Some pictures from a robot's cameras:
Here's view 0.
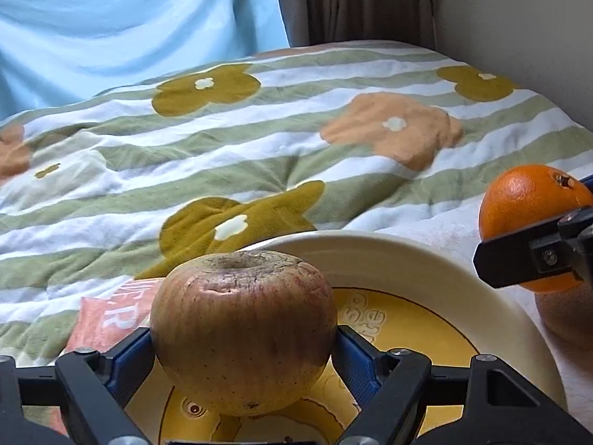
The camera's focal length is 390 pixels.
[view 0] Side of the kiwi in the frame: right.
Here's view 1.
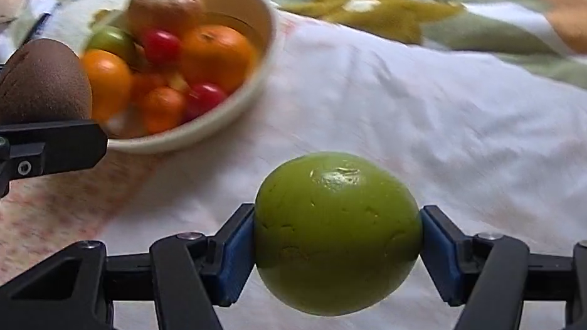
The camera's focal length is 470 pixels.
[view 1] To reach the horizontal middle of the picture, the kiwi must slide right.
